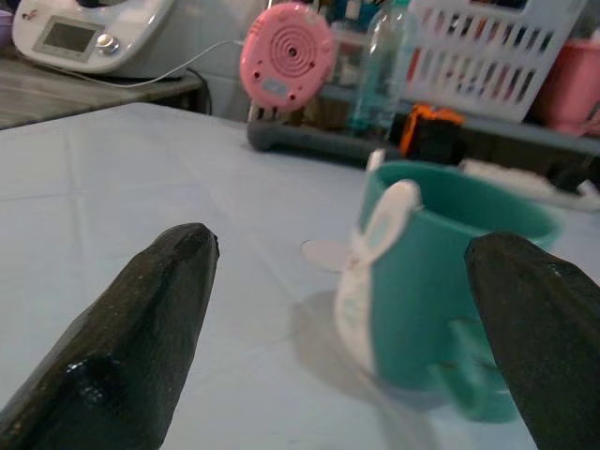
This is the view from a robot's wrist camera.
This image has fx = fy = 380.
Which lies at the greater depth: pixel (199, 173) or pixel (102, 205)?
=> Pixel (199, 173).
depth of pixel (519, 54)
Answer in centimeters. No need to be exact.
=> Approx. 53 centimetres.
Estimate the real-world distance between pixel (185, 320) and pixel (102, 205). Answer in centimeters. No need to be exact.
=> Approx. 25 centimetres.
